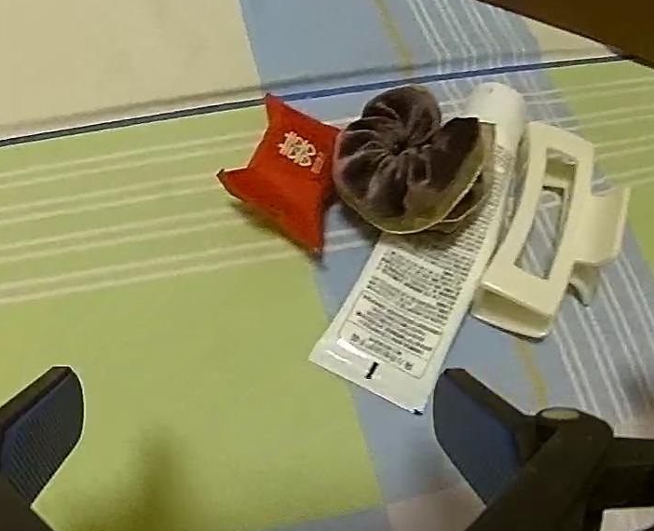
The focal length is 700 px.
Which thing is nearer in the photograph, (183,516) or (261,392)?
(183,516)

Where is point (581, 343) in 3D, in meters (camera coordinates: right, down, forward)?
(0.103, 0.032, 0.265)

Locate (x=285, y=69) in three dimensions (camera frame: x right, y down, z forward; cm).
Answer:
(-1.8, -8.8, 30.2)

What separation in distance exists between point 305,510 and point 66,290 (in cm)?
11.8

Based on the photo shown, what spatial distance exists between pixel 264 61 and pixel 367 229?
9.4 cm

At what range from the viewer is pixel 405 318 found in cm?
25.3

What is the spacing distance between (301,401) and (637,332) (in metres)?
0.143

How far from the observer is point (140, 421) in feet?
0.754

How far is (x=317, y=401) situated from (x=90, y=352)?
83 millimetres

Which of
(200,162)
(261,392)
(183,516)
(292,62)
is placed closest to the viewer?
(183,516)

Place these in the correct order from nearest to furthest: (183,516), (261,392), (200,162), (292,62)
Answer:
(183,516) → (261,392) → (200,162) → (292,62)

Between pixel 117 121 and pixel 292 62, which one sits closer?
pixel 117 121

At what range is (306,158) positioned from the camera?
0.847 feet

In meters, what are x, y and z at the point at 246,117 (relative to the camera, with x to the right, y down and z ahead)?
(-0.034, -0.063, 0.289)

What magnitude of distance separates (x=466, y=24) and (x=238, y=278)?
177 millimetres

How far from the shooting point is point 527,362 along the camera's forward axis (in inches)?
10.19

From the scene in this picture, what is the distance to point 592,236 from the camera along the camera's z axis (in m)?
0.257

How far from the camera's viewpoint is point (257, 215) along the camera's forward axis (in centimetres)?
27.1

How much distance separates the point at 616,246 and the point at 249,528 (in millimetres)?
166

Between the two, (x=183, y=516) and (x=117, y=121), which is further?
(x=117, y=121)

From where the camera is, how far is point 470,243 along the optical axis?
26.3 cm

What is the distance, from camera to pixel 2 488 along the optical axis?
0.246ft

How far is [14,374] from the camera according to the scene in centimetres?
22.9
